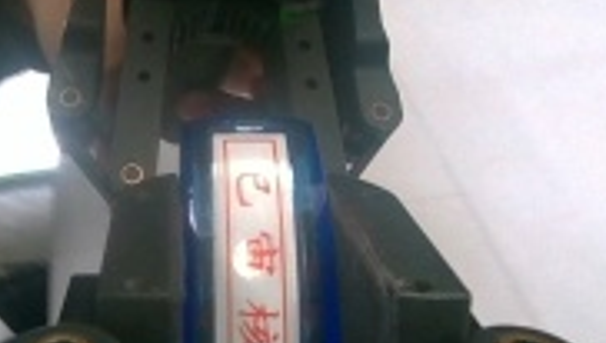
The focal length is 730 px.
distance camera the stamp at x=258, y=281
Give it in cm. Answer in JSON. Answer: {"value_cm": 9.4}
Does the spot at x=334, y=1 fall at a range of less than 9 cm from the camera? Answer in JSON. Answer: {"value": false}
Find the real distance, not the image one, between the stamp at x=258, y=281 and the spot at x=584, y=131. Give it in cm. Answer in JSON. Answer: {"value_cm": 34.3}
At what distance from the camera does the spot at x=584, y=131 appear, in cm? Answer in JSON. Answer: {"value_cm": 40.1}
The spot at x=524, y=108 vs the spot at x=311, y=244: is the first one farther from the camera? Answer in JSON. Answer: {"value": true}
